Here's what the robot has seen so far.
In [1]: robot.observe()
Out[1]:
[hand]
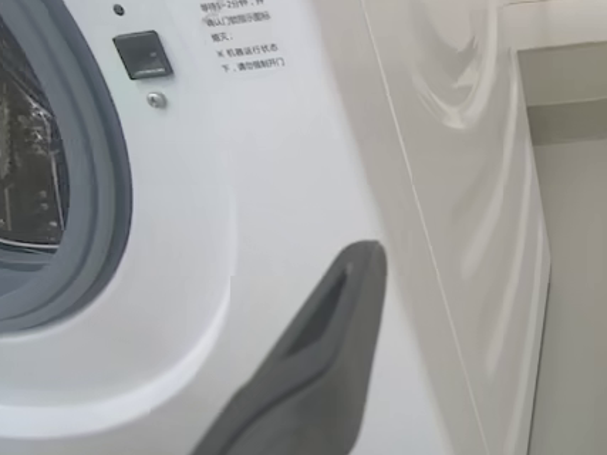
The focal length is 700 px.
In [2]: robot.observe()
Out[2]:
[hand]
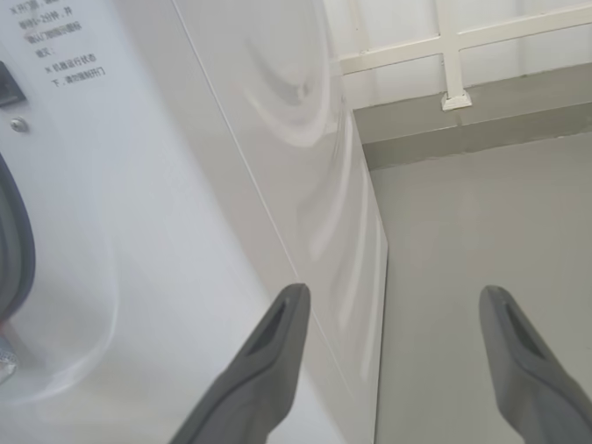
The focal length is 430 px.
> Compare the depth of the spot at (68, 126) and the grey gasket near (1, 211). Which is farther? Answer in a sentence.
Of the spot at (68, 126) and the grey gasket near (1, 211), the more remote from the camera is the grey gasket near (1, 211).
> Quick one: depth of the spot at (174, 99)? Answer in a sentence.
The camera's distance to the spot at (174, 99) comes out to 0.244m.
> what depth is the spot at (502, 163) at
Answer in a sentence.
Along the camera's viewing axis, the spot at (502, 163) is 0.932m out.
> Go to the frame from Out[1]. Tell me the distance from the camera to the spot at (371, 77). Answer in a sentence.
From the look of it, the spot at (371, 77) is 0.342m from the camera.
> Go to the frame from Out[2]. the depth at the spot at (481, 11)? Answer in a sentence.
The spot at (481, 11) appears at a camera distance of 1.015m.
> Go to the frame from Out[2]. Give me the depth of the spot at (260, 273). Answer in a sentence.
The depth at the spot at (260, 273) is 0.298m.
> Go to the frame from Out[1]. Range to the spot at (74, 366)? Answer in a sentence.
The spot at (74, 366) is at a depth of 0.526m.
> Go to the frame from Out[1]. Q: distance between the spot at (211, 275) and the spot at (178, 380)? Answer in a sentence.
Taking depth into account, the spot at (211, 275) and the spot at (178, 380) are 0.089m apart.
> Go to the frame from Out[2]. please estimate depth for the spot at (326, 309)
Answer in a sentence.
The z-distance from the camera to the spot at (326, 309) is 0.405m.
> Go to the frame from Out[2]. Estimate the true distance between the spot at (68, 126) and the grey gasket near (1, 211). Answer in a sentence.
The real-world distance between the spot at (68, 126) and the grey gasket near (1, 211) is approximately 0.114m.
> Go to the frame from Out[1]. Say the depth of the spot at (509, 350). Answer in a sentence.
Seen from the camera, the spot at (509, 350) lies at a depth of 0.593m.
